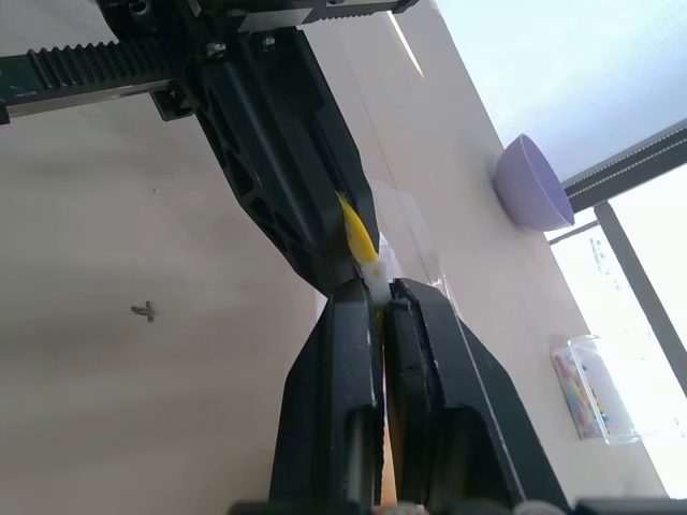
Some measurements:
the depth at the spot at 546,311?
48.3 centimeters.

the depth at the spot at 295,89?
11.6 centimeters.

the depth at the spot at 435,369?
6.5 centimeters.

the depth at the spot at 592,234?
80.0 centimeters.

the depth at the spot at 430,368?
6.7 centimeters.

the depth at the spot at 118,180?
16.2 centimeters.

Say whether the spot at 430,84 is located less than 42 centimeters from the camera that shot this.
No.

